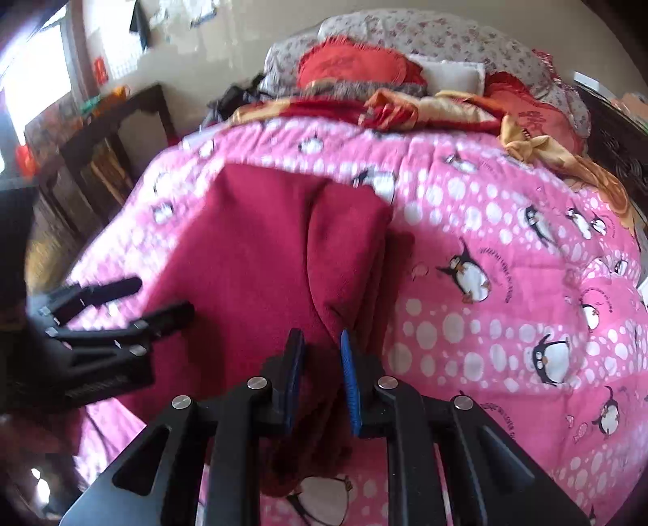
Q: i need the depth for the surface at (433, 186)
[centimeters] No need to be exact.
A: 23 cm
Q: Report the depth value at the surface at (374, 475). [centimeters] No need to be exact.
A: 12 cm
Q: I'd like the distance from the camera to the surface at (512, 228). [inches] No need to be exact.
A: 7 in
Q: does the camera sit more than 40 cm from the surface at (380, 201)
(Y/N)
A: N
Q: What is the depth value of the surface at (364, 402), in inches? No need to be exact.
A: 3 in
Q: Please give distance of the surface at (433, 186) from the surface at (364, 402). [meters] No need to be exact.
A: 0.22 m
